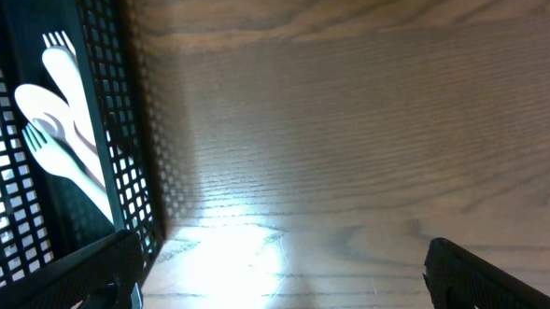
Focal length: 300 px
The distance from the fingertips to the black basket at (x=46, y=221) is 295 mm.
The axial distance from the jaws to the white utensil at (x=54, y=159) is 159 mm.
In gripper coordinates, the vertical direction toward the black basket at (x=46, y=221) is down.
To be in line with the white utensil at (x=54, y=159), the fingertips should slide 198 mm to the left.
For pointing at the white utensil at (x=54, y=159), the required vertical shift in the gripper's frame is down.
